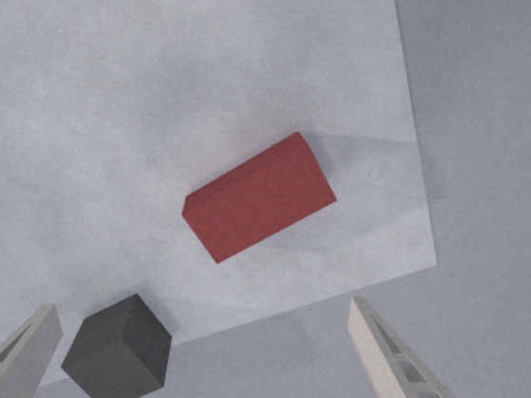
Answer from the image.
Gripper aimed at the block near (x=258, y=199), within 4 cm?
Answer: Yes.
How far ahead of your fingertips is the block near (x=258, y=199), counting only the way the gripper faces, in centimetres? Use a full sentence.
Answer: The remaining forward travel before the fingers are even with the block near (x=258, y=199) is 7.5 cm.
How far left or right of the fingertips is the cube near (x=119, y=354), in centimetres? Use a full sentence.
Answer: The lateral offset of the cube near (x=119, y=354) from the gripper fingertips is 5.3 cm left.
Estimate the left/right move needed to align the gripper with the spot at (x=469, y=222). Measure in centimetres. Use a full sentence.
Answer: The off-center distance of the spot at (x=469, y=222) from the gripper centerline is 15.4 cm right.
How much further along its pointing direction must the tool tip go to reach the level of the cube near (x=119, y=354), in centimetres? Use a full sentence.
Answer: Looking down the gripper's axis, the fingertips are behind the cube near (x=119, y=354) by 5.8 cm.
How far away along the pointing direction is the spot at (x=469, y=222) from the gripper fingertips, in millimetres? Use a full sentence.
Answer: The forward distance from the fingertips along the gripper's axis to the spot at (x=469, y=222) is 105 mm.
